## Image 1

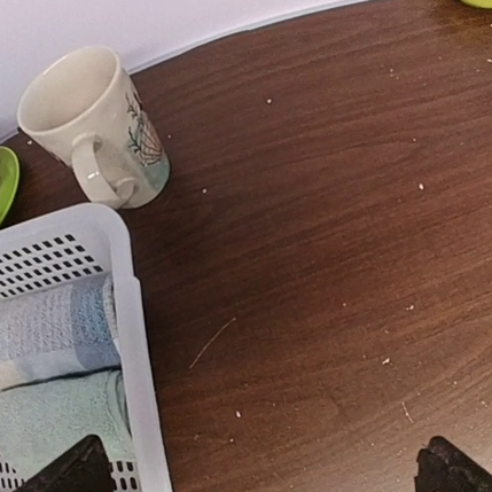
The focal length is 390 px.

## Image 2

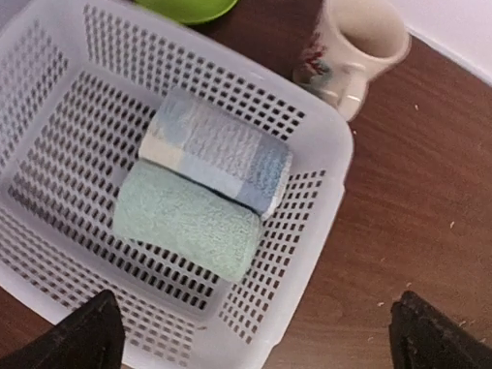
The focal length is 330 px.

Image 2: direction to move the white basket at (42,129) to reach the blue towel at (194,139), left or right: right
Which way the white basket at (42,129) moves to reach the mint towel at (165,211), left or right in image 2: right.
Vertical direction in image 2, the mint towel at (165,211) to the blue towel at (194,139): up.
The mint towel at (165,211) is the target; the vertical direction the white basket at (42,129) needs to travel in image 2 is down.
